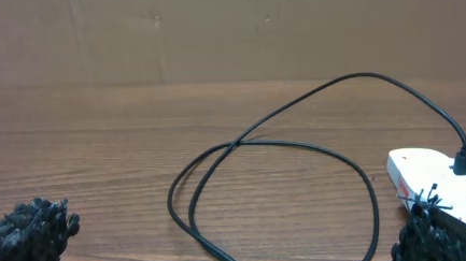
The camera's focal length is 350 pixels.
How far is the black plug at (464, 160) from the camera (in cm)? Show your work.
True size ≈ 2.3 cm
Endpoints: (464, 147), (464, 174)
Size in the image = 174 − 147 = 27 px
Depth = focal length × true size ÷ size in the image = 350 × 2.3 ÷ 27 = 29.8 cm
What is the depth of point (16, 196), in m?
0.39
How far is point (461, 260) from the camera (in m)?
0.07
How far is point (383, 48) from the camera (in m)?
0.60
